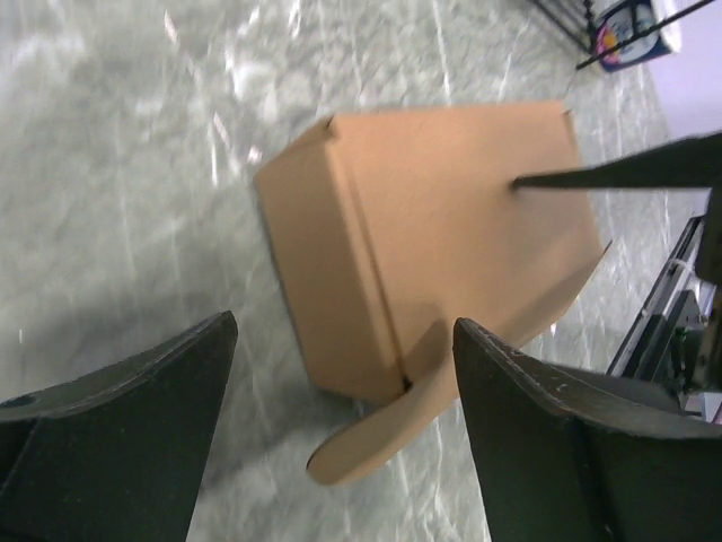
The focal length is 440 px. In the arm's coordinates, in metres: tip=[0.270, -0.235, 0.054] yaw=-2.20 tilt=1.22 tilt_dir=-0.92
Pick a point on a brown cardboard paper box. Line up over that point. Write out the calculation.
Brown cardboard paper box: at (399, 228)
Going straight down, the gripper lands at: (280, 335)
Error right in the picture ≈ 0.012 m
Error up in the picture ≈ 0.033 m
Picture right, in the arm's axes = (cos(yaw), sin(yaw)) = (cos(-2.20), sin(-2.20)) = (-0.589, -0.808)
Picture up, in the arm's axes = (-sin(yaw), cos(yaw)) = (0.808, -0.589)
Move = error right * picture right + error up * picture up = 0.012 * (-0.589, -0.808) + 0.033 * (0.808, -0.589) = (0.020, -0.029) m
Goal = tip + move = (0.270, -0.235) + (0.020, -0.029) = (0.290, -0.264) m
Length of the move = sqrt(0.020^2 + (-0.029)^2) = 0.035 m
Already lined up (within 0.02 m)? 0.035 >= 0.02, so no
